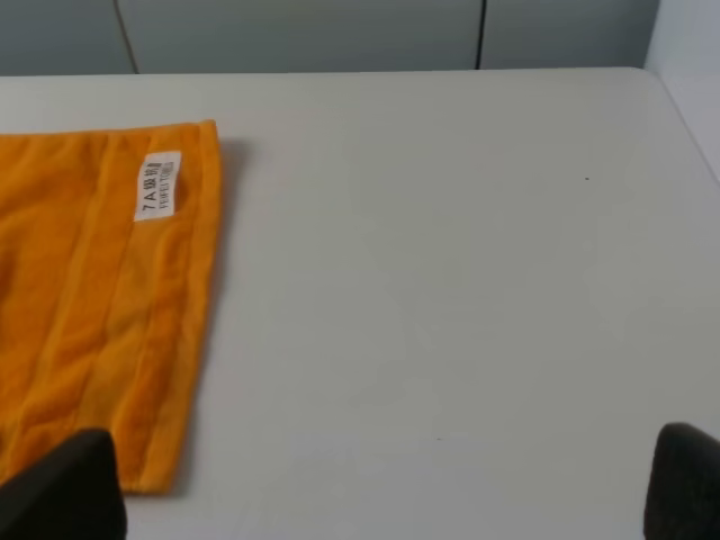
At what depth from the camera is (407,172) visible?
53.4 cm

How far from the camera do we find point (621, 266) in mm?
481

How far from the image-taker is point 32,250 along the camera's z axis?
0.469m

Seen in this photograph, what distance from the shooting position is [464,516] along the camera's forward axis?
36.5 centimetres

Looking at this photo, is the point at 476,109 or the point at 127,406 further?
the point at 476,109

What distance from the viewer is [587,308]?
0.456 meters

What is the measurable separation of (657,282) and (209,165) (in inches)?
13.12

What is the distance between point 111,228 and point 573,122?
14.90 inches

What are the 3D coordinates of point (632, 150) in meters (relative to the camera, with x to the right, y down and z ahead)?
(0.219, -0.099, 0.561)

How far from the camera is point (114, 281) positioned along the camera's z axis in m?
0.453

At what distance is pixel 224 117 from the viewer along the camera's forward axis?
57.3 centimetres

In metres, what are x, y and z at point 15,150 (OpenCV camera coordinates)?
(-0.267, -0.094, 0.532)

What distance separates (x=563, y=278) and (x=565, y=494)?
0.504ft

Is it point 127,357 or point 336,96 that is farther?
point 336,96

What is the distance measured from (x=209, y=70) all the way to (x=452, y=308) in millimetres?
422

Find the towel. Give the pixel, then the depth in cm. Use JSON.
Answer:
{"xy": [91, 293], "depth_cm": 44.5}

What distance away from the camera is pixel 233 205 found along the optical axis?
0.505 metres

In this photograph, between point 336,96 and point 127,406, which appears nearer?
point 127,406
